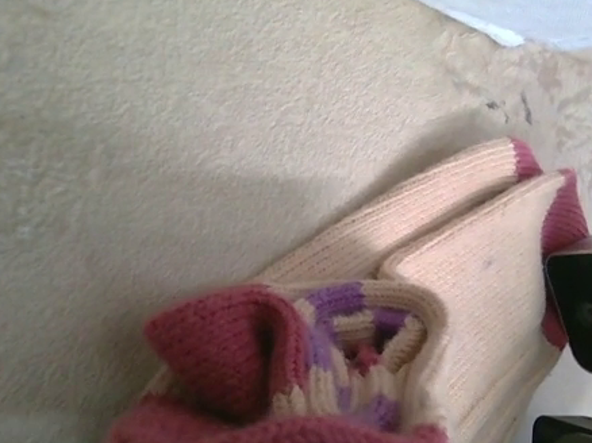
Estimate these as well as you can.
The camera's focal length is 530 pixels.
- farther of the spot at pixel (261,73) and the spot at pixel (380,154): the spot at pixel (380,154)
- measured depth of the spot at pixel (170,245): 89 millimetres
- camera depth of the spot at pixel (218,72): 95 millimetres
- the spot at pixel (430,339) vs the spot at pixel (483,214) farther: the spot at pixel (483,214)
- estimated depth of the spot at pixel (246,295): 84 millimetres
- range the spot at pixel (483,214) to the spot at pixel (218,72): 76 millimetres
